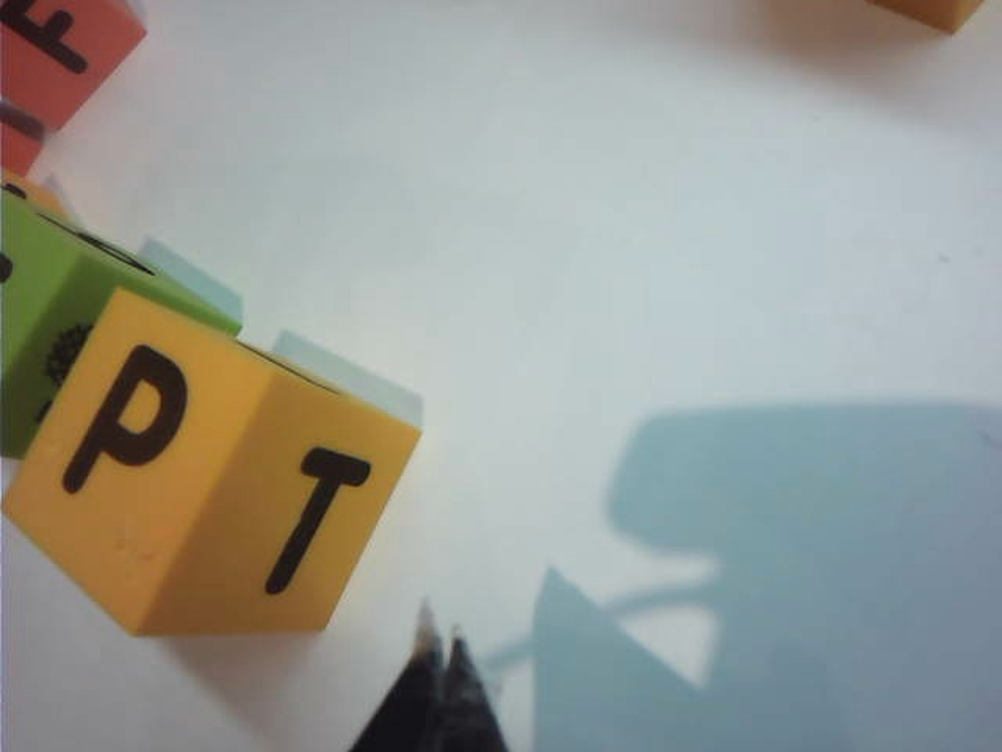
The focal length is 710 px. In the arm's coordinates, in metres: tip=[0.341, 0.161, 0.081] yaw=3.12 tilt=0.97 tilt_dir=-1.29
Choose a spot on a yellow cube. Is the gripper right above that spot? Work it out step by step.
Yellow cube: pixel (204, 469)
Spot straight below the gripper: (568, 649)
Offset right in the picture ≈ -0.049 m
Offset up in the picture ≈ 0.028 m
Picture right, in the arm's axes = (cos(yaw), sin(yaw)) = (cos(3.12), sin(3.12)) = (-1.000, 0.022)
Picture up, in the arm's axes = (-sin(yaw), cos(yaw)) = (-0.022, -1.000)
Move = offset right × picture right + offset up × picture up = -0.049 × (-1.000, 0.022) + 0.028 × (-0.022, -1.000) = (0.048, -0.029) m
Target = tip + move = (0.341, 0.161) + (0.048, -0.029) = (0.389, 0.132) m
Length of the move = √(0.048² + (-0.029)²) = 0.056 m
Lined up (within 0.02 m)? 0.056 ≥ 0.02, so no
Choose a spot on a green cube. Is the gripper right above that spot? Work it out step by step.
Green cube: pixel (46, 306)
Spot straight below the gripper: (568, 649)
Offset right in the picture ≈ -0.103 m
Offset up in the picture ≈ 0.068 m
Picture right, in the arm's axes = (cos(yaw), sin(yaw)) = (cos(3.12), sin(3.12)) = (-1.000, 0.022)
Picture up, in the arm's axes = (-sin(yaw), cos(yaw)) = (-0.022, -1.000)
Move = offset right × picture right + offset up × picture up = -0.103 × (-1.000, 0.022) + 0.068 × (-0.022, -1.000) = (0.102, -0.070) m
Target = tip + move = (0.341, 0.161) + (0.102, -0.070) = (0.443, 0.091) m
Length of the move = √(0.102² + (-0.070)²) = 0.124 m
Lined up (within 0.02 m)? 0.124 ≥ 0.02, so no
